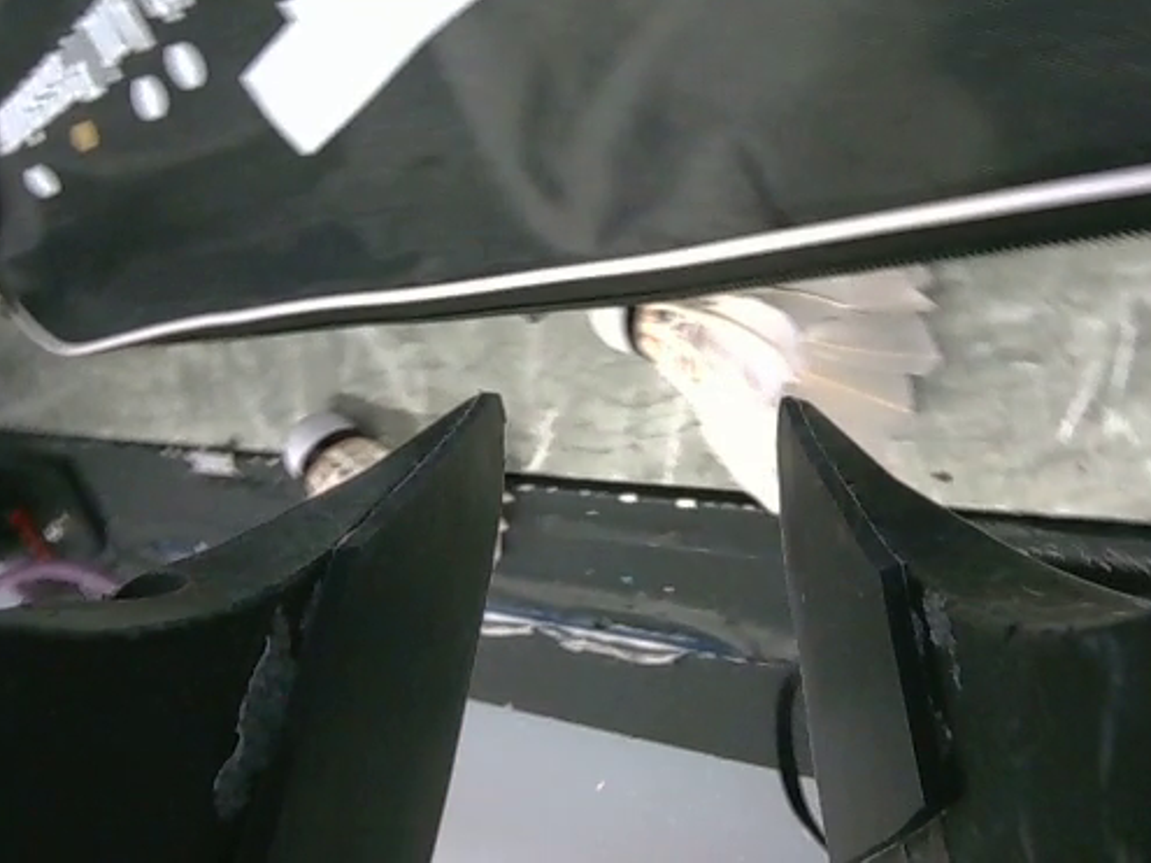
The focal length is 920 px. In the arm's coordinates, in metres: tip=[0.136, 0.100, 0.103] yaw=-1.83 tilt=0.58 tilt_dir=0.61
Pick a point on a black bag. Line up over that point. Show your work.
Black bag: pixel (354, 31)
Going straight down, the gripper lands at: (752, 285)
Gap right in the image: about -0.102 m
Gap up in the image: about 0.041 m
Image right, in the arm's axes = (cos(yaw), sin(yaw)) = (cos(-1.83), sin(-1.83)) = (-0.256, -0.967)
Image up, in the arm's axes = (-sin(yaw), cos(yaw)) = (0.967, -0.256)
Move = gap right * image right + gap up * image up = -0.102 * (-0.256, -0.967) + 0.041 * (0.967, -0.256) = (0.066, 0.088) m
New position = tip + move = (0.136, 0.100) + (0.066, 0.088) = (0.202, 0.188) m
Distance to move = sqrt(0.066^2 + 0.088^2) = 0.110 m
Lined up before moving (within 0.02 m)? 0.110 >= 0.02, so no
